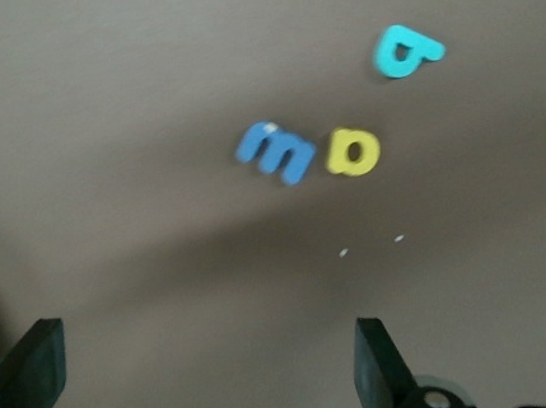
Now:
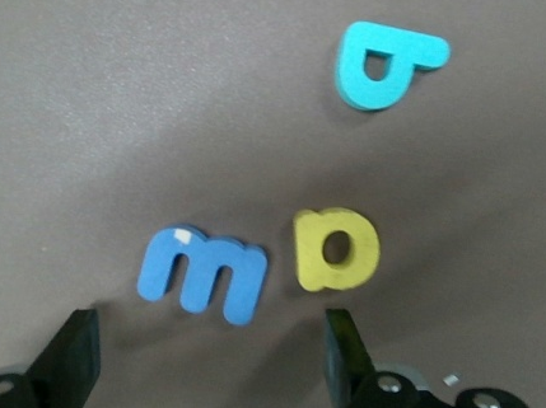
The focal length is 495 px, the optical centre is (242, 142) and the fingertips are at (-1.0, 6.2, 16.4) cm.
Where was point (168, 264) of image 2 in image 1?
[258, 143]
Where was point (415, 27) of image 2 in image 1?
[427, 34]
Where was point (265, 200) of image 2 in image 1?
[319, 117]
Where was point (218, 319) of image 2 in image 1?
[278, 180]
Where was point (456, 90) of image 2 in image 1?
[442, 75]
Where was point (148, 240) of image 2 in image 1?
[246, 127]
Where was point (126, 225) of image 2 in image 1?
[235, 116]
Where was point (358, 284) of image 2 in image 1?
[362, 173]
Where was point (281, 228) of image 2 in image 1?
[326, 134]
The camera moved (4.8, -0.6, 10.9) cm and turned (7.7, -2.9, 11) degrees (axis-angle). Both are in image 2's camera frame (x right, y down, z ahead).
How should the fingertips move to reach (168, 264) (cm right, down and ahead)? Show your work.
Match in image 1: (258, 143)
Lens distortion: small
Without the rotation = (258, 143) rotated by (-7.7, 2.9, -11) degrees = (290, 204)
Shift in x = 290 - 168 = 122 px
Pixels from centre = 290 - 242 = 48 px
Depth = (focal length × move right - pixels from centre × move ahead) / shift = (495 × 4.8 - 48 × 10.9) / 122 = (2376 - 523.2) / 122 = 1852.8 / 122 = 15.2 cm
Right of the camera = (x - centre x) × depth / focal length = (168 - 242) × 15.2 / 495 = -2.3 cm
Down from the camera = (y - centre y) × depth / focal length = (264 - 142) × 15.2 / 495 = 3.7 cm
Offset = (right, down, depth) - fingertips = (-2.3, 3.7, 15.2) - (-1.0, 6.2, 16.4) = (-1.3, -2.5, -1.2) cm
Is that point where the fingertips would close? no
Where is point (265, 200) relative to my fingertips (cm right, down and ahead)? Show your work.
Match in image 1: (319, 117)
Lens distortion: small
Without the rotation = (319, 117) rotated by (-7.7, 2.9, -11) degrees = (345, 166)
Shift in x = 345 - 265 = 80 px
Pixels from centre = 345 - 242 = 103 px
Depth = (focal length × move right - pixels from centre × move ahead) / shift = (495 × 4.8 - 103 × 10.9) / 80 = (2376 - 1122.7) / 80 = 1253.3 / 80 = 15.7 cm
Right of the camera = (x - centre x) × depth / focal length = (265 - 242) × 15.7 / 495 = 0.7 cm
Down from the camera = (y - centre y) × depth / focal length = (200 - 142) × 15.7 / 495 = 1.8 cm
Offset = (right, down, depth) - fingertips = (0.7, 1.8, 15.7) - (-1.0, 6.2, 16.4) = (1.7, -4.4, -0.7) cm
Is that point where the fingertips would close? no
